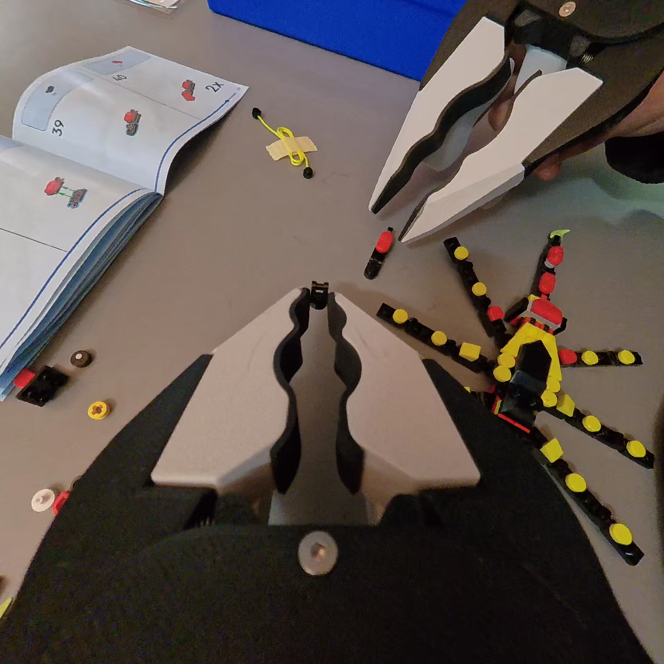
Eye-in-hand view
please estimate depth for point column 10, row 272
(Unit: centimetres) 15.3 cm
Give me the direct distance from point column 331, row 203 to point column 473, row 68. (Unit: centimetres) 10.1 cm
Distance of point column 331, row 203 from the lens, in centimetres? 22.2 cm
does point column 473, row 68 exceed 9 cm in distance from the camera yes
